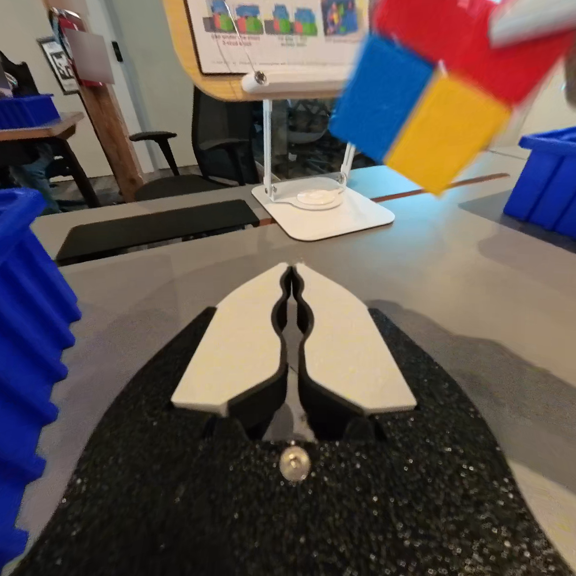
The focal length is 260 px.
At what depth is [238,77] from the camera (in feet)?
0.91

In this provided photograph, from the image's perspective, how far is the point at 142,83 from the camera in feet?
9.04

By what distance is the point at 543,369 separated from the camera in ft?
0.61

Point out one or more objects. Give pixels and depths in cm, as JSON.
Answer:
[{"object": "black strip", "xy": [157, 223], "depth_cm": 38.0}, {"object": "blue block", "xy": [380, 97], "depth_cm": 10.4}, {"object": "yellow block", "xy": [446, 133], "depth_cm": 10.2}, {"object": "white stand", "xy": [327, 216], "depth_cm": 37.8}]

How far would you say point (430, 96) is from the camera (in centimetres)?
9.7

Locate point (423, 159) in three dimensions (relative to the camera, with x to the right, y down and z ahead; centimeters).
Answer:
(5.9, -5.6, 11.1)

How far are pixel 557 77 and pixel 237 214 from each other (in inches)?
178.28

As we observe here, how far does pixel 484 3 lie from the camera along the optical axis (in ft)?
0.25

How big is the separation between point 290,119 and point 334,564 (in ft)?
11.33

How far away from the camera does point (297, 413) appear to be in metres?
0.17

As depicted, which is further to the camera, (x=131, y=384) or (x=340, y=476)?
(x=131, y=384)

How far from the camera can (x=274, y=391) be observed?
71 mm

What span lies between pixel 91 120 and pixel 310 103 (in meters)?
2.22

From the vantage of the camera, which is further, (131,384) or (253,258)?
(253,258)

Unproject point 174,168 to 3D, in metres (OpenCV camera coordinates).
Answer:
(-0.667, -0.701, 1.507)

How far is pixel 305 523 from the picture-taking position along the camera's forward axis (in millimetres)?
43

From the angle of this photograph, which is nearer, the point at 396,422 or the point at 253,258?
the point at 396,422

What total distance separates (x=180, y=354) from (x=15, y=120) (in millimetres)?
1708
